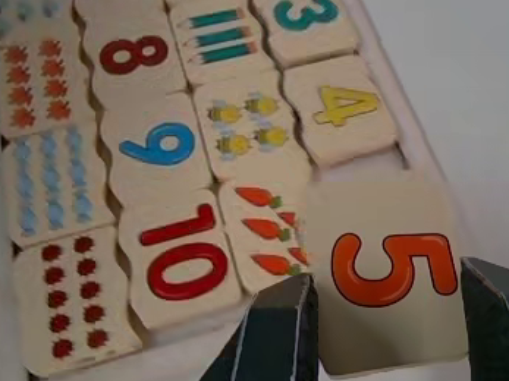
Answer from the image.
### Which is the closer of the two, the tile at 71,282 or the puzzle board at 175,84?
The tile.

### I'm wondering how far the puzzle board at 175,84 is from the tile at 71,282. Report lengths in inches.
2.7in.

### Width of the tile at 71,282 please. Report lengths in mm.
28mm.

